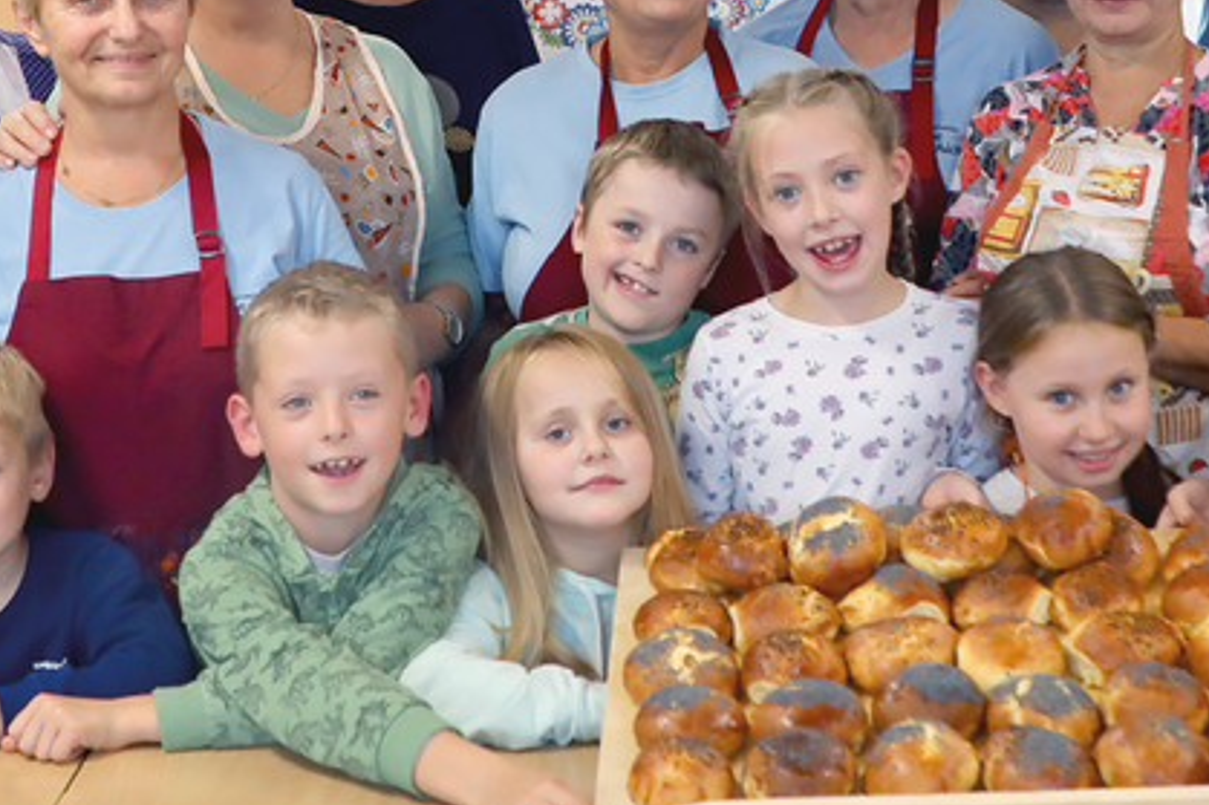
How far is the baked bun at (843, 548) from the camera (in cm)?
132.4
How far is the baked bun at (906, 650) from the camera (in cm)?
120.4
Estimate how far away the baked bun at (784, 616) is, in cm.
127.1
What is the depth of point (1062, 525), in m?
1.315
